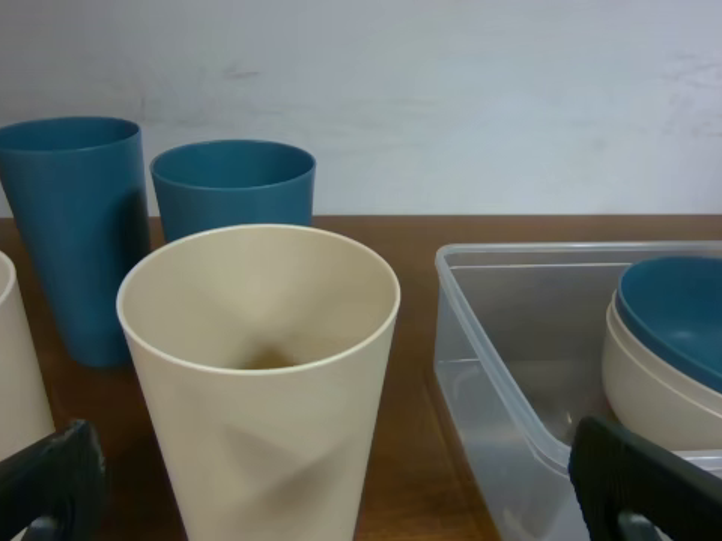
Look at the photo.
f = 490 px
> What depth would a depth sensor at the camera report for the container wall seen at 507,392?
23.5 cm.
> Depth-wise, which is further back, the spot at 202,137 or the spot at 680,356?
The spot at 202,137.
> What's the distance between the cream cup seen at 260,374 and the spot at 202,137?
51.2 cm.
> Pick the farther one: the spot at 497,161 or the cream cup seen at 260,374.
The spot at 497,161.
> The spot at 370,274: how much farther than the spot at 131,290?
2.6 cm.
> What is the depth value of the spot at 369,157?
62.2 cm.
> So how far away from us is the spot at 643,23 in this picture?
59.3 cm.
